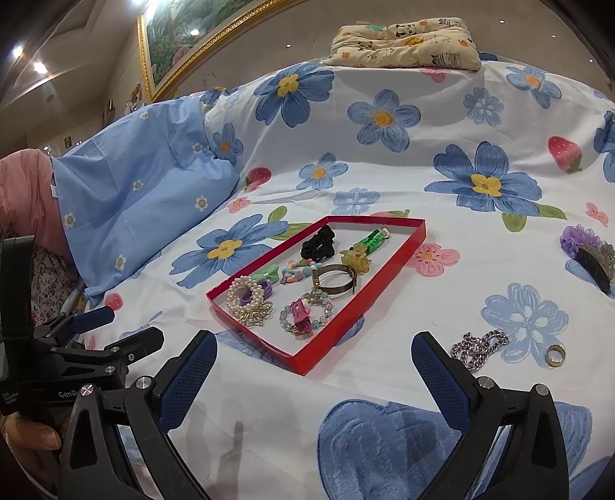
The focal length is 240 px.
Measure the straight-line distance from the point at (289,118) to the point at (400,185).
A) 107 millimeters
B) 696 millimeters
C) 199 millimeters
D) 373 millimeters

D

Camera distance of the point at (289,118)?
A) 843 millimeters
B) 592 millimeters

B

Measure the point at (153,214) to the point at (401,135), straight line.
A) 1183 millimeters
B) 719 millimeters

B

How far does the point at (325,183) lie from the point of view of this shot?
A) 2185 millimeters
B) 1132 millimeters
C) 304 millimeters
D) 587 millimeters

D

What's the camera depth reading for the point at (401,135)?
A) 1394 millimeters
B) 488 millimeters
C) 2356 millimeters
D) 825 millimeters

B

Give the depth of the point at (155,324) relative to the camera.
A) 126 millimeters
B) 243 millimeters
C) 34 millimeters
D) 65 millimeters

B

